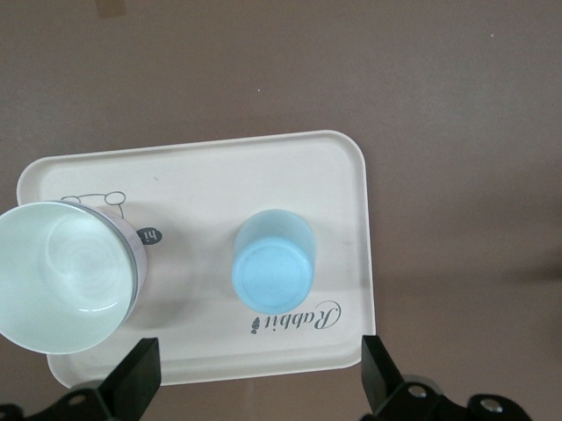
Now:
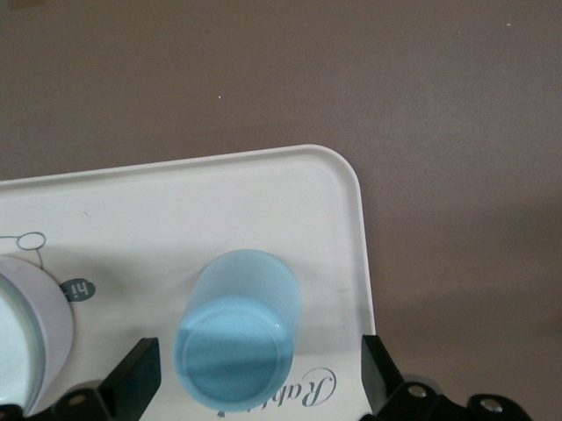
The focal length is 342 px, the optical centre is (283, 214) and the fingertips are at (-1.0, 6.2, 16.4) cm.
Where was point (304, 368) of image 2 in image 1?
[317, 301]
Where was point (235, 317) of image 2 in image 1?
[275, 251]
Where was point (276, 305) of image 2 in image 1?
[302, 245]
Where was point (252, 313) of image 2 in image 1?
[286, 248]
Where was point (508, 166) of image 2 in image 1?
[484, 150]
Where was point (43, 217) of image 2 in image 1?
[123, 180]
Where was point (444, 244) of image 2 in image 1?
[430, 210]
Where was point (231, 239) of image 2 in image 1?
[265, 200]
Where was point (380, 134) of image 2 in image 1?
[383, 122]
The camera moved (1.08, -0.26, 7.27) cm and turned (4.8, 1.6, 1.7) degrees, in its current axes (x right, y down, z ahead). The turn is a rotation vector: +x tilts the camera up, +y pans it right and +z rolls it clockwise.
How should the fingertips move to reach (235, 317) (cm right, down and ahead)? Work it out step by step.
Same point in image 1: (275, 251)
Lens distortion: small
With the camera's turn undone = (275, 251) rotated by (-4.8, -1.6, -1.7) degrees = (267, 281)
Shift in y = 281 - 317 = -36 px
Pixels from centre = 281 - 214 = 67 px
Depth = (focal length * move down - pixels from centre * move ahead) / shift = (342 * (-0.26) - 67 * 7.27) / (-36) = (-88.92 - 487.09) / (-36) = -576.01 / (-36) = 16.0 cm
Right of the camera = (x - centre x) * depth / focal length = (235 - 283) * 16.0 / 342 = -2.2 cm
Down from the camera = (y - centre y) * depth / focal length = (317 - 214) * 16.0 / 342 = 4.8 cm
From the fingertips = (right, down, depth) - fingertips = (-2.2, 4.8, 16.0) - (-1.0, 6.2, 16.4) = (-1.2, -1.4, -0.4) cm
Between the fingers? maybe
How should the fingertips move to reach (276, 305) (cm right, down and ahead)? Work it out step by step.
Same point in image 1: (302, 245)
Lens distortion: small
With the camera's turn undone = (302, 245) rotated by (-4.8, -1.6, -1.7) degrees = (294, 274)
Shift in y = 274 - 305 = -31 px
Pixels from centre = 274 - 214 = 60 px
Depth = (focal length * move down - pixels from centre * move ahead) / shift = (342 * (-0.26) - 60 * 7.27) / (-31) = (-88.92 - 436.2) / (-31) = -525.12 / (-31) = 16.9 cm
Right of the camera = (x - centre x) * depth / focal length = (276 - 283) * 16.9 / 342 = -0.3 cm
Down from the camera = (y - centre y) * depth / focal length = (305 - 214) * 16.9 / 342 = 4.5 cm
From the fingertips = (right, down, depth) - fingertips = (-0.3, 4.5, 16.9) - (-1.0, 6.2, 16.4) = (0.7, -1.7, 0.5) cm
Between the fingers? maybe
